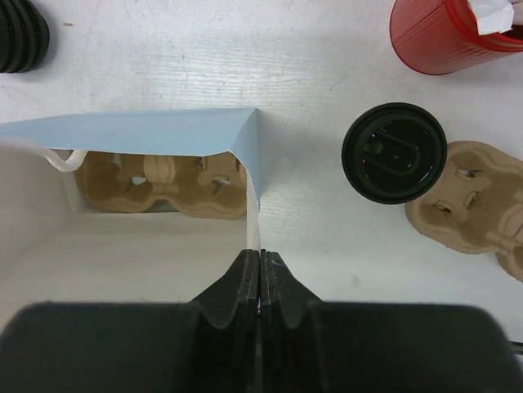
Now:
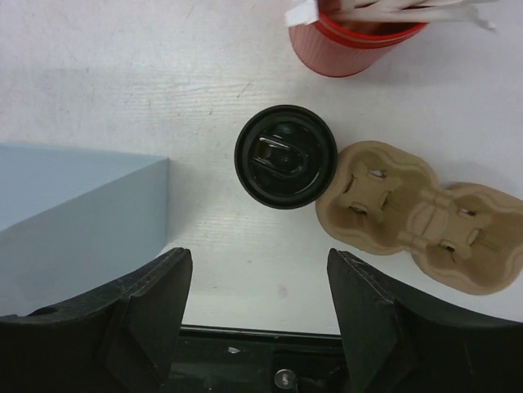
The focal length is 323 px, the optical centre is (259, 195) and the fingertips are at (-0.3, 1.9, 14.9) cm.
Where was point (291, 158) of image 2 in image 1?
[402, 156]
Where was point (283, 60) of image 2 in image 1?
[380, 55]
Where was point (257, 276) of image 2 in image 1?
[330, 265]
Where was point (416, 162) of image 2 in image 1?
[517, 165]
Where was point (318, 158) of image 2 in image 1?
[430, 158]
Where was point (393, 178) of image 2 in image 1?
[482, 179]
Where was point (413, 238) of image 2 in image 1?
[501, 239]
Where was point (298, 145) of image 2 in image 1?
[412, 144]
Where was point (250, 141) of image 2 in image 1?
[367, 135]
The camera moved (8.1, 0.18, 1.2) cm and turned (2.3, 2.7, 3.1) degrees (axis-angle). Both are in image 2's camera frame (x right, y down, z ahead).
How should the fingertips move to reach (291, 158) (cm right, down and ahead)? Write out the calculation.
Match in image 1: (402, 156)
Lens distortion: small
Without the rotation = (402, 156) rotated by (-2.3, -2.7, -3.1) degrees = (382, 163)
Shift in x = 382 − 291 = 91 px
Pixels from centre = 382 − 259 = 123 px
Depth = (focal length × move right − pixels from centre × move ahead) / shift = (323 × 8.1 − 123 × 1.2) / 91 = (2616.3 − 147.6) / 91 = 2468.7 / 91 = 27.1 cm
Right of the camera = (x − centre x) × depth / focal length = (291 − 259) × 27.1 / 323 = 2.7 cm
Down from the camera = (y − centre y) × depth / focal length = (158 − 195) × 27.1 / 323 = -3.1 cm
Offset = (right, down, depth) − fingertips = (2.7, -3.1, 27.1) − (-0.3, 1.9, 14.9) = (3.0, -5.0, 12.2) cm
Would closing now pinch that exact spot? no
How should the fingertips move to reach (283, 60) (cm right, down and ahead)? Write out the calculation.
Match in image 1: (380, 55)
Lens distortion: small
Without the rotation = (380, 55) rotated by (-2.3, -2.7, -3.1) degrees = (354, 66)
Shift in x = 354 − 283 = 71 px
Pixels from centre = 354 − 259 = 95 px
Depth = (focal length × move right − pixels from centre × move ahead) / shift = (323 × 8.1 − 95 × 1.2) / 71 = (2616.3 − 114) / 71 = 2502.3 / 71 = 35.2 cm
Right of the camera = (x − centre x) × depth / focal length = (283 − 259) × 35.2 / 323 = 2.6 cm
Down from the camera = (y − centre y) × depth / focal length = (60 − 195) × 35.2 / 323 = -14.7 cm
Offset = (right, down, depth) − fingertips = (2.6, -14.7, 35.2) − (-0.3, 1.9, 14.9) = (2.9, -16.6, 20.3) cm
Would closing now pinch that exact spot? no
